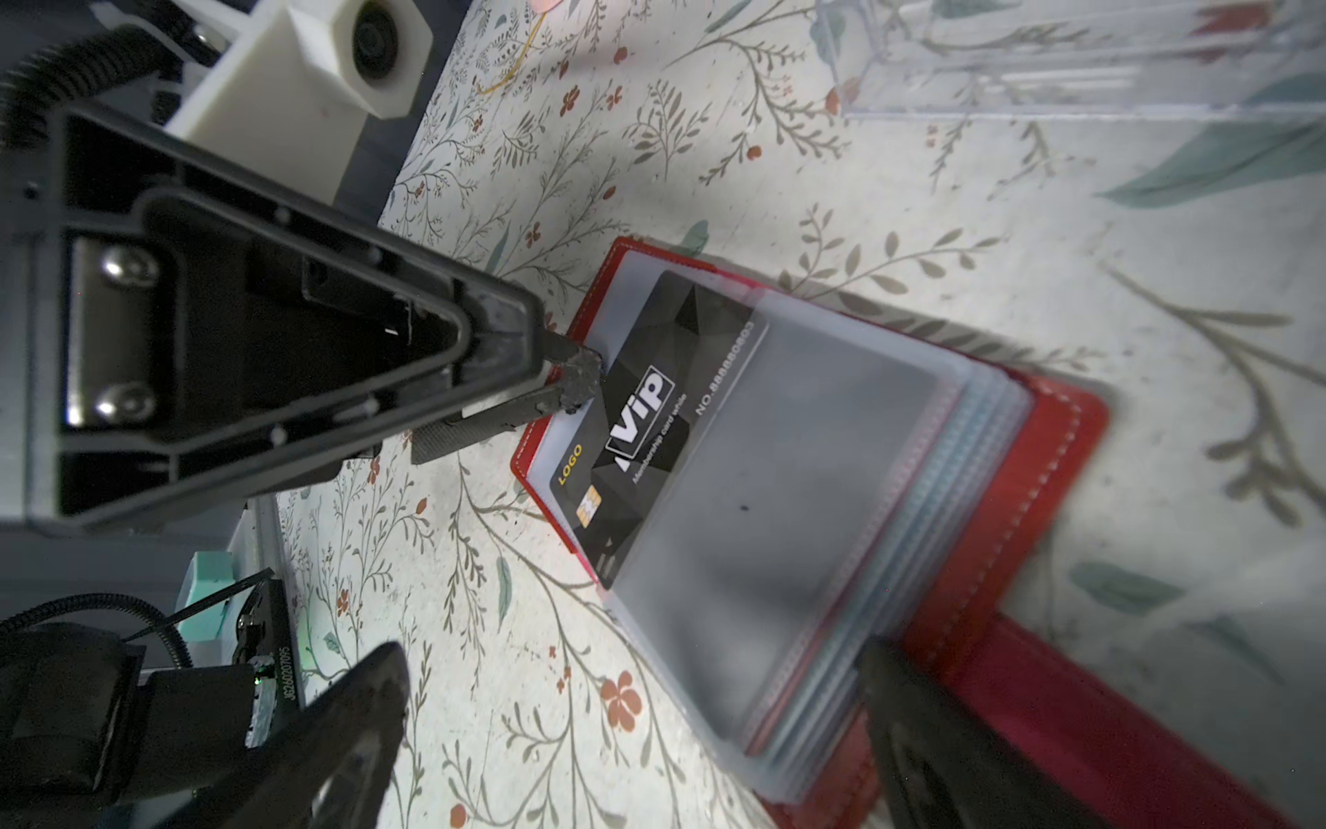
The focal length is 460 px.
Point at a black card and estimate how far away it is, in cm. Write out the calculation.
Position in the image: (693, 338)
Edge pixels: (579, 542), (718, 293)
Span in the image = √((718 − 579)² + (542 − 293)²) = 285 px
Actual span ≈ 7.9 cm
Distance = focal length × actual span ÷ span in the image = 460 × 7.9 ÷ 285 = 12.8 cm
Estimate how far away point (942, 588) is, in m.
0.085
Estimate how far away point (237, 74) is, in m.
0.108
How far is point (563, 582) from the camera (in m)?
0.168
